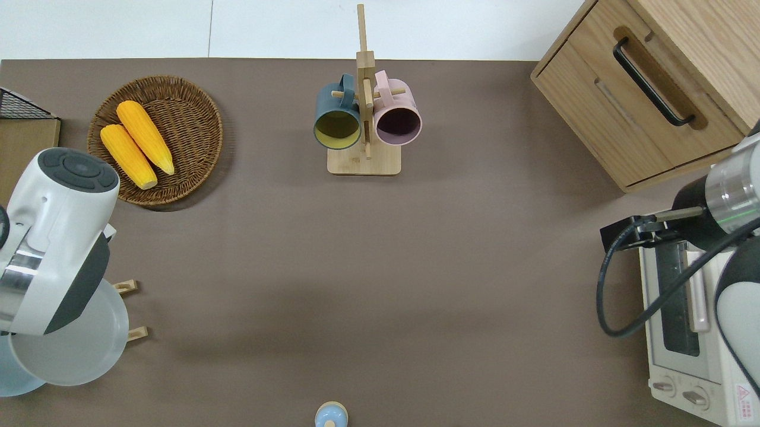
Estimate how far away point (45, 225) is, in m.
0.37
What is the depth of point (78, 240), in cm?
38.8
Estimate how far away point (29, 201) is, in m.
0.39
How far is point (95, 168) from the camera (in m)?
0.42
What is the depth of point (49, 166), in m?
0.38
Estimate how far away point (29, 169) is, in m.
0.38
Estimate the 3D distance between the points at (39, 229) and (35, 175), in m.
0.05
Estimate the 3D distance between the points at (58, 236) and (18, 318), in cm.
7.5
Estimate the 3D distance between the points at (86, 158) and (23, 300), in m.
0.15
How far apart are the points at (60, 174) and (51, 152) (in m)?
0.03
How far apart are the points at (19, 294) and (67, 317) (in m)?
0.04
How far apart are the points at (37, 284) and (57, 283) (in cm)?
1.3
